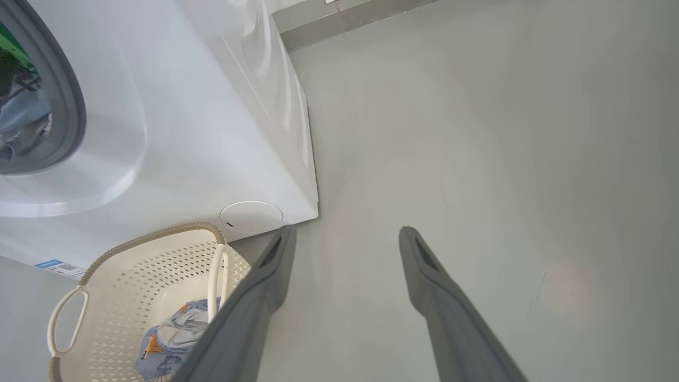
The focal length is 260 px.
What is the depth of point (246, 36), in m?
0.35
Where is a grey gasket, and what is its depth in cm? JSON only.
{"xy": [74, 105], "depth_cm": 26.7}
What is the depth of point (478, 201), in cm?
43.3
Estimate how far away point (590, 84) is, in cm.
49.8
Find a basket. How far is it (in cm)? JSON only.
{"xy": [132, 276], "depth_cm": 46.2}
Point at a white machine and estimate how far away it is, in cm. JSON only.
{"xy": [201, 105], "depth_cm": 27.3}
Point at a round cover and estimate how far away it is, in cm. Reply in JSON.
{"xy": [251, 216], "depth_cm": 45.2}
